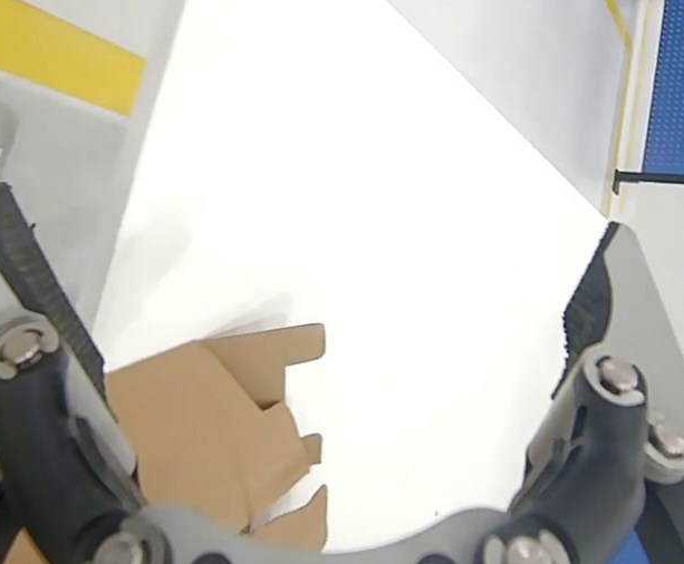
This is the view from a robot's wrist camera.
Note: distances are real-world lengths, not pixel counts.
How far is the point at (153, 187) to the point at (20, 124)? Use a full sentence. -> Measured point to point, the point at (153, 187) and the point at (20, 124) are 637mm apart.
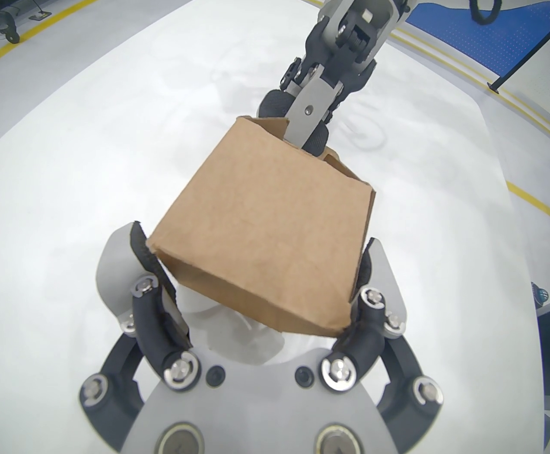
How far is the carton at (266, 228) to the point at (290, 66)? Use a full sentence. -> Measured point to point, the carton at (266, 228) and the point at (290, 66) are 146mm apart.
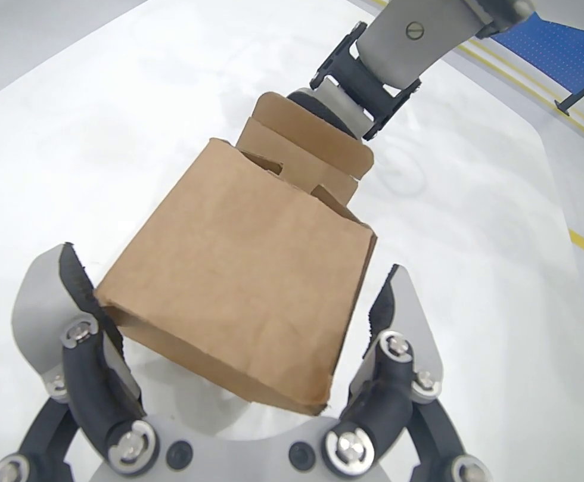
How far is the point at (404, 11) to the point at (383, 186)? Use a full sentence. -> Measured point to point, the point at (404, 11) and the point at (383, 186) are 168mm apart.
